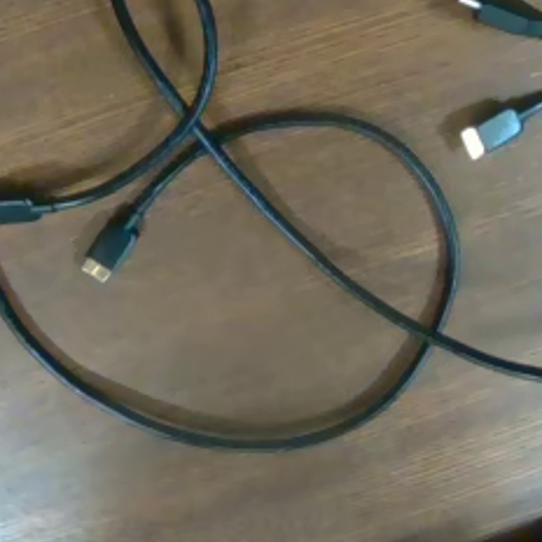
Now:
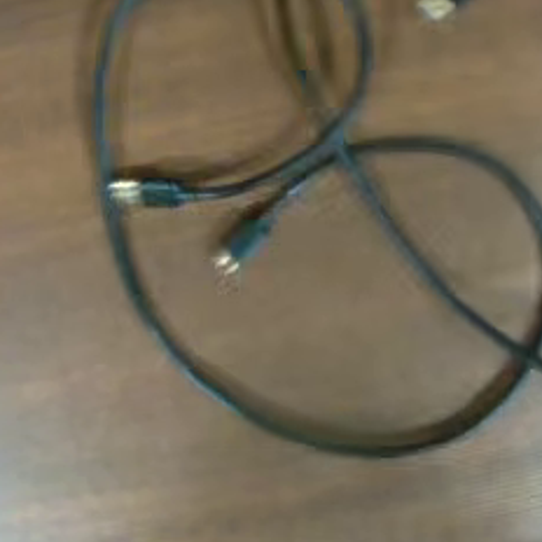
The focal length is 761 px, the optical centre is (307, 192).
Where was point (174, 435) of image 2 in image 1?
[73, 452]
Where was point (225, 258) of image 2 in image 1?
[97, 267]
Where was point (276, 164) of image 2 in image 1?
[138, 160]
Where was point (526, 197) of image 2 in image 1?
[412, 160]
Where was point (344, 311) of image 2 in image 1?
[232, 305]
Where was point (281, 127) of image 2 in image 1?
[137, 118]
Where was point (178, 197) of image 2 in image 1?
[34, 211]
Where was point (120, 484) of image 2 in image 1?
[26, 508]
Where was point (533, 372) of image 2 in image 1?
[437, 349]
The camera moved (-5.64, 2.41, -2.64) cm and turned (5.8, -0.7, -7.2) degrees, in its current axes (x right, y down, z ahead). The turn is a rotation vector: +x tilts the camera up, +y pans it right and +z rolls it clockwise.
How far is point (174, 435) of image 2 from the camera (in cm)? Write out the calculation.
Same point in image 1: (73, 452)
Lens distortion: small
With the camera's turn undone = (73, 452) rotated by (-5.8, 0.7, 7.2) degrees = (38, 507)
Disparity in x = 38 - 174 = -136 px
Pixels from centre = 38 - 307 = -269 px
Depth = (focal length * move right - pixels from centre * move ahead) / disparity = (761 * (-5.64) - (-269) * (-2.64)) / (-136) = (-4292.04 - 710.16) / (-136) = -5002.2 / (-136) = 36.8 cm
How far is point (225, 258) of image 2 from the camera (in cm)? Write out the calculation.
Same point in image 1: (97, 267)
Lens distortion: small
With the camera's turn undone = (97, 267) rotated by (-5.8, 0.7, 7.2) degrees = (92, 318)
Disparity in x = 92 - 225 = -133 px
Pixels from centre = 92 - 307 = -215 px
Depth = (focal length * move right - pixels from centre * move ahead) / disparity = (761 * (-5.64) - (-215) * (-2.64)) / (-133) = (-4292.04 - 567.6) / (-133) = -4859.64 / (-133) = 36.5 cm
